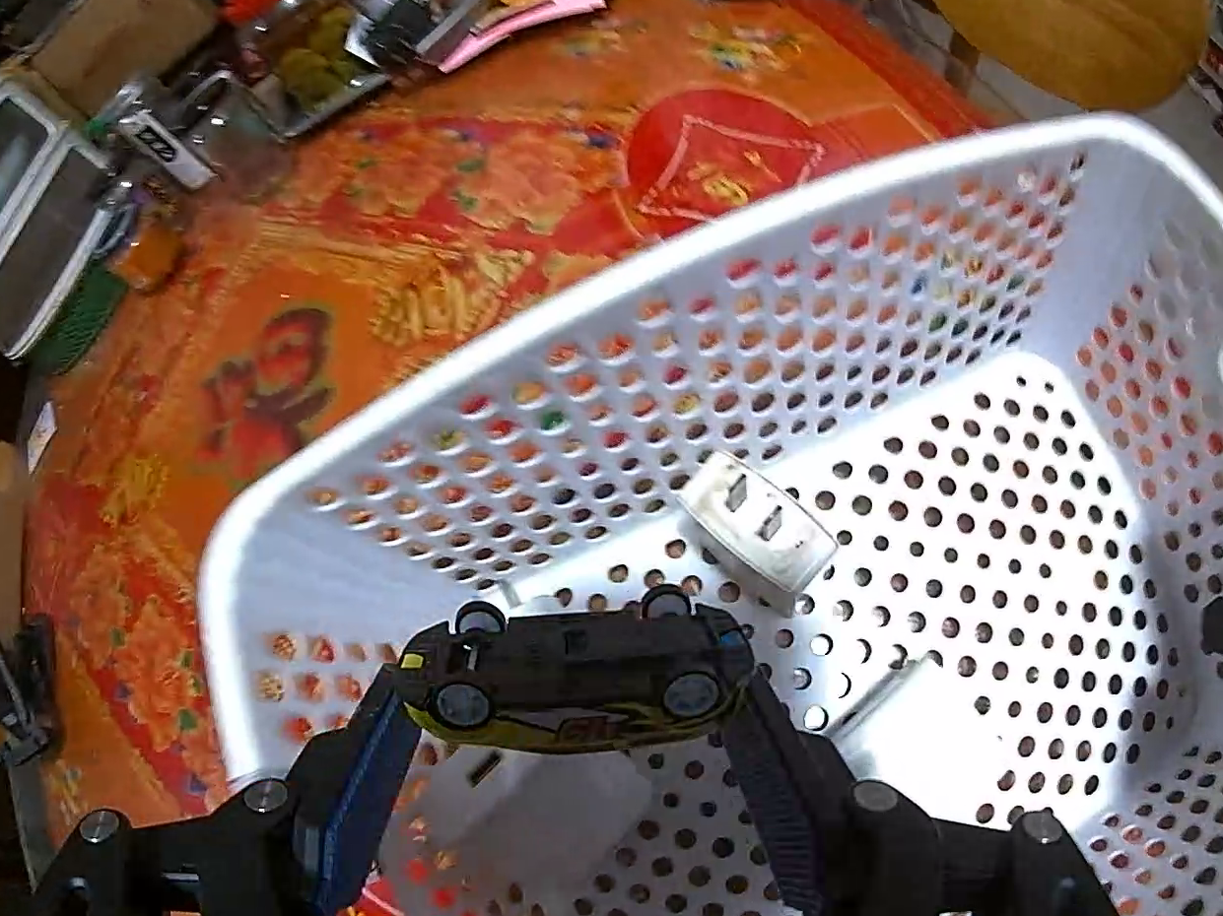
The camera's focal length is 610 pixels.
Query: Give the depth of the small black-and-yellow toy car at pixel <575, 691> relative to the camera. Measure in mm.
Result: It's about 100 millimetres away.
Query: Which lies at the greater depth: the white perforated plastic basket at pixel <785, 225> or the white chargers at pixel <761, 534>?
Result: The white chargers is deeper.
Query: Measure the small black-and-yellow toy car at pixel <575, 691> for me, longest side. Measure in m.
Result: Around 0.063 metres long.
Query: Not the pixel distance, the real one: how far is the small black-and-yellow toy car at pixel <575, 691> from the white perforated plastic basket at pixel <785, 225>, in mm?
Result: Estimated: 107 millimetres.
